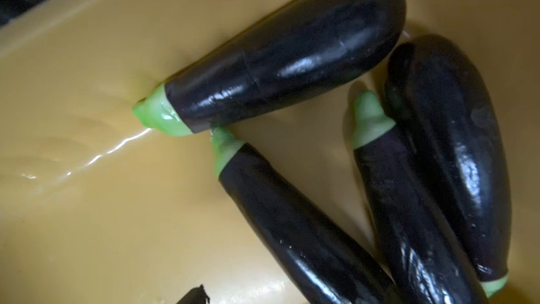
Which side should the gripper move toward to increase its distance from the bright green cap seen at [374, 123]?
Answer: left
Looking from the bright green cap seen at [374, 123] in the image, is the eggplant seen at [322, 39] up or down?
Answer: up
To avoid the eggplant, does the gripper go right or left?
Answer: left
